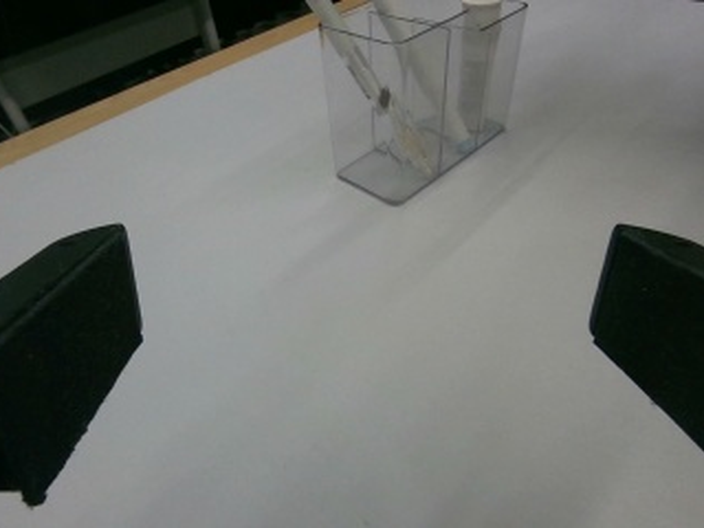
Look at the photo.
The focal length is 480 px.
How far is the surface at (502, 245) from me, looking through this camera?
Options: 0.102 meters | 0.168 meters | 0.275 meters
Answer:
0.275 meters
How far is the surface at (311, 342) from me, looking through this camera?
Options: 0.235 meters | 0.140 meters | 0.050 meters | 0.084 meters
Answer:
0.235 meters
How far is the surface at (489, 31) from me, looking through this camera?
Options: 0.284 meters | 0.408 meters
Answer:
0.284 meters
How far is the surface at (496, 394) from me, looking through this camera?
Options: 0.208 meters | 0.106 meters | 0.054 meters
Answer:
0.208 meters
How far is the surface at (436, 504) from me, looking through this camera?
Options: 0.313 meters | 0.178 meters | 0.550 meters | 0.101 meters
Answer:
0.178 meters
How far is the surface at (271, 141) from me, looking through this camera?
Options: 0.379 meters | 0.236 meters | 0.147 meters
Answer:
0.379 meters
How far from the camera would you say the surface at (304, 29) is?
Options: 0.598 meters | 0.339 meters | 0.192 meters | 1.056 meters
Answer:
0.598 meters
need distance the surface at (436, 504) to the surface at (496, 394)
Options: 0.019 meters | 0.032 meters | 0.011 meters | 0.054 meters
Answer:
0.054 meters
